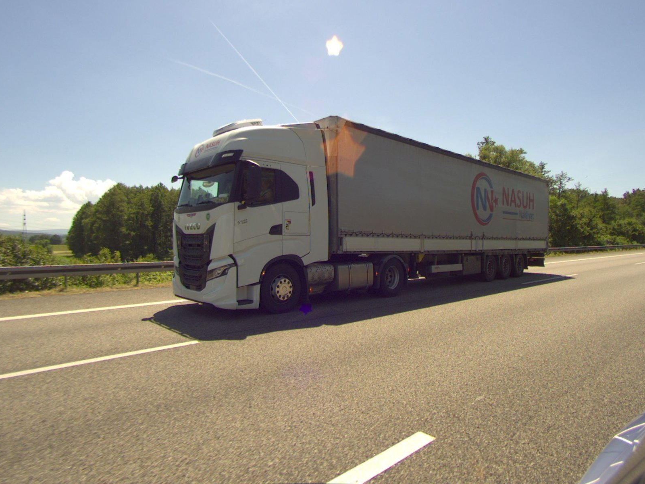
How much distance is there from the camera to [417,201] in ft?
36.7

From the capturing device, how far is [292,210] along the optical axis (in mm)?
8159

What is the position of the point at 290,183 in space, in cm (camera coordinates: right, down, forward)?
(-69, -119, 846)

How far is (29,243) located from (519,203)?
17.9 metres

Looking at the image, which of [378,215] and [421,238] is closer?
[378,215]

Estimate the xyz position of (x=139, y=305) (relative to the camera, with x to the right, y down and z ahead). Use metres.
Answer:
(-4.01, 1.33, 8.62)

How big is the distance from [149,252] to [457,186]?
12.6 metres

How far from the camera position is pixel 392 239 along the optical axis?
10.4 m

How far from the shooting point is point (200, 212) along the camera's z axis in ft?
29.2

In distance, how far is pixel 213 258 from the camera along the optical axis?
332 inches

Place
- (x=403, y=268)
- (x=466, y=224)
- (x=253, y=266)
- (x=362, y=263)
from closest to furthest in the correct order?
1. (x=253, y=266)
2. (x=362, y=263)
3. (x=403, y=268)
4. (x=466, y=224)

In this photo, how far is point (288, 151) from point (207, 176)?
224 cm

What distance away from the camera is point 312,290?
8578mm

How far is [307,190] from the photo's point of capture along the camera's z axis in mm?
8463

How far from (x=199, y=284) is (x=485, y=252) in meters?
9.99

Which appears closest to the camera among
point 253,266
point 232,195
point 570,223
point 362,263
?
point 253,266

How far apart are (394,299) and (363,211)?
219 centimetres

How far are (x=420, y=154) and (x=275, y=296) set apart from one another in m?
6.00

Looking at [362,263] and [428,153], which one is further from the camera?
[428,153]

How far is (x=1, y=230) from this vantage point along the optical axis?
13.1m

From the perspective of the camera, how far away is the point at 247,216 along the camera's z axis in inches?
297

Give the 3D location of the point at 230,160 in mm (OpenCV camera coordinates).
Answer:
(-1919, -1640, 8286)

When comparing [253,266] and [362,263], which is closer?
[253,266]
